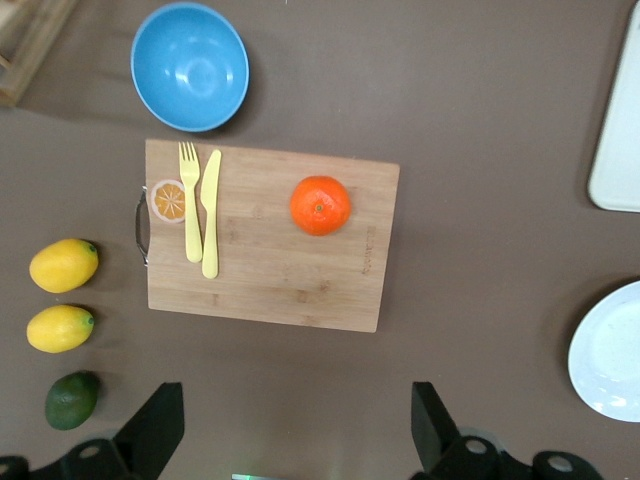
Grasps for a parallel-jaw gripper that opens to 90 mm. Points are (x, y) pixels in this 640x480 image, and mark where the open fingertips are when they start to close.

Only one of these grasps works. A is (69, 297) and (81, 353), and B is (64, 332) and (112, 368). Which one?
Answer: A

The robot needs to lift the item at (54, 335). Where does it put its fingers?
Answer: [[43, 301], [85, 349]]

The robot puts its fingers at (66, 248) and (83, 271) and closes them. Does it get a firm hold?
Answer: No

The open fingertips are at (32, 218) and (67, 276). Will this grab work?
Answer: No

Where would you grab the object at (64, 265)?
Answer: [[52, 235], [85, 291]]

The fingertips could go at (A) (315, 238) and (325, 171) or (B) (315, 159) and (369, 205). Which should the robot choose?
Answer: A

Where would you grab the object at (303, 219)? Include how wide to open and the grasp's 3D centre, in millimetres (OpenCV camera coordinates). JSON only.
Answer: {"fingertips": [[285, 197], [356, 211]], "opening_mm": 90, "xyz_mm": [-3, -50, 486]}

